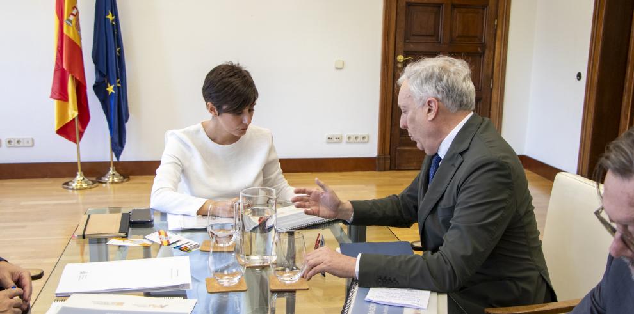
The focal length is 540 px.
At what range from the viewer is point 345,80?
525cm

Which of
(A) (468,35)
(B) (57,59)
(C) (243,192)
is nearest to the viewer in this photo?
(C) (243,192)

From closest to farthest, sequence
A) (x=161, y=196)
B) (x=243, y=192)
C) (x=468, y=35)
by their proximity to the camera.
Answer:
(x=243, y=192) → (x=161, y=196) → (x=468, y=35)

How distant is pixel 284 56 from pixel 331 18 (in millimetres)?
580

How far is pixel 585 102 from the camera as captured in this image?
455 cm

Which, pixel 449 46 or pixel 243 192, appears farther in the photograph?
pixel 449 46

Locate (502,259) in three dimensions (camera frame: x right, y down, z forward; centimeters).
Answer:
(53, 29, 153)

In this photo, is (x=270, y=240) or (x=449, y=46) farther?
(x=449, y=46)

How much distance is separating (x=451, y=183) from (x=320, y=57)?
3774 mm

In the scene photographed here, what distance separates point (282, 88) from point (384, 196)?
1483 millimetres

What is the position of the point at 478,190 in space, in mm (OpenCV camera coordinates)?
(431, 91, 1437)

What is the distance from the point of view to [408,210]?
6.33ft

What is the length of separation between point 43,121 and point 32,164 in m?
0.42

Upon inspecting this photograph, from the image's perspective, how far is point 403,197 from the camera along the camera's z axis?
1.94 meters

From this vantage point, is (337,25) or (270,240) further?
(337,25)

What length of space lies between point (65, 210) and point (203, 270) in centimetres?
302

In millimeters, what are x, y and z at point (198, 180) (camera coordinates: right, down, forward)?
(-485, 97, 2209)

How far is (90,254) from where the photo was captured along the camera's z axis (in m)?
1.55

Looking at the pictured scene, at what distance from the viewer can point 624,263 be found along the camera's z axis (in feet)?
3.88

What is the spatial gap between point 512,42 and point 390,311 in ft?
15.7

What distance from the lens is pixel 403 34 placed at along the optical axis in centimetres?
520

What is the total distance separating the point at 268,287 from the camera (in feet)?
4.43

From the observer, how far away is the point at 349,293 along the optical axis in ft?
4.31
